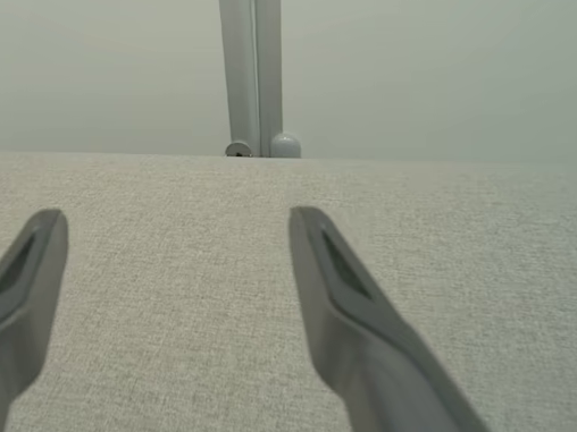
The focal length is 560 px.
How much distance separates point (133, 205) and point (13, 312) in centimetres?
30.2

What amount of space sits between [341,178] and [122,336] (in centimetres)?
20.9

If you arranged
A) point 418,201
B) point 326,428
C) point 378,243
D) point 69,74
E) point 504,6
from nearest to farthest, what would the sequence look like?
point 326,428 → point 378,243 → point 418,201 → point 504,6 → point 69,74

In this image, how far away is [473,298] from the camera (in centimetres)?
29.8

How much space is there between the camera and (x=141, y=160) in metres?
0.446

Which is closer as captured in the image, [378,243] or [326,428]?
[326,428]

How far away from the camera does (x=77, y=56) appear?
28.07 inches

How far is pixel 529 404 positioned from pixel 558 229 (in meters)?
0.136

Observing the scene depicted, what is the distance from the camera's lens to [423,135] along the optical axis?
738 mm

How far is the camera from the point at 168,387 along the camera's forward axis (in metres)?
0.243

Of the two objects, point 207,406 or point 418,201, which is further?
point 418,201

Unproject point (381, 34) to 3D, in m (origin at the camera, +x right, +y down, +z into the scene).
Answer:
(0.104, -0.210, 0.676)

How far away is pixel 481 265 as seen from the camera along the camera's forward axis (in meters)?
0.321

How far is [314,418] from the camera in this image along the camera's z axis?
23.4 cm

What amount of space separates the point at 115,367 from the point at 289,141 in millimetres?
544

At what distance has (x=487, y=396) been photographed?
24.9cm

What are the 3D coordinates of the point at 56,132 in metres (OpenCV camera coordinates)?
(-0.342, -0.124, 0.782)

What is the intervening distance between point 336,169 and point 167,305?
0.629 feet

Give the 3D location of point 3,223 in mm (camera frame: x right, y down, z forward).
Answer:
(-191, 7, 351)

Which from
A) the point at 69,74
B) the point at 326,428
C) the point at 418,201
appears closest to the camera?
the point at 326,428

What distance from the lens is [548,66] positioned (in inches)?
26.57

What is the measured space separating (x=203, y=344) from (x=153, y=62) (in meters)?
0.533

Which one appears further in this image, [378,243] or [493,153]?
[493,153]
